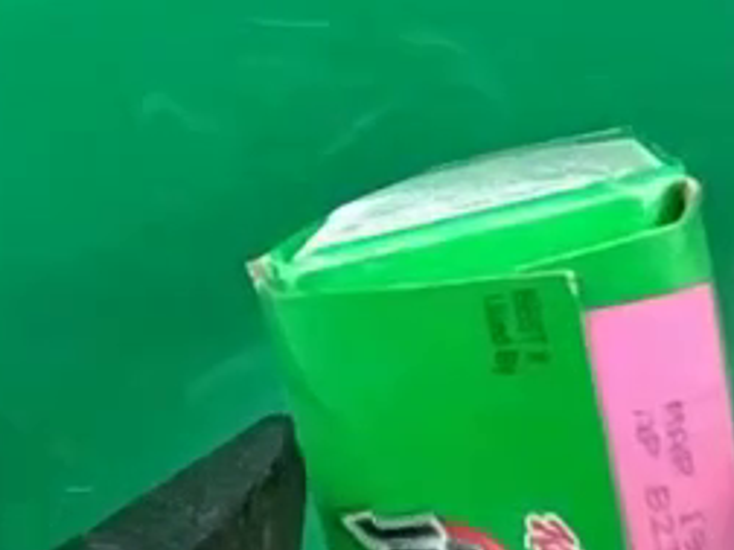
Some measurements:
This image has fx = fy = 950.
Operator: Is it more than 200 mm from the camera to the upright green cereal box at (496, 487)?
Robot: no
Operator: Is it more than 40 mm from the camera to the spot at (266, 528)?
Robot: yes
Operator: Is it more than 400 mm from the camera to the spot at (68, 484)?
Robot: no
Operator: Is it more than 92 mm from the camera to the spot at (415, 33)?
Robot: yes
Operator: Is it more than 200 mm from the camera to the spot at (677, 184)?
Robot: no
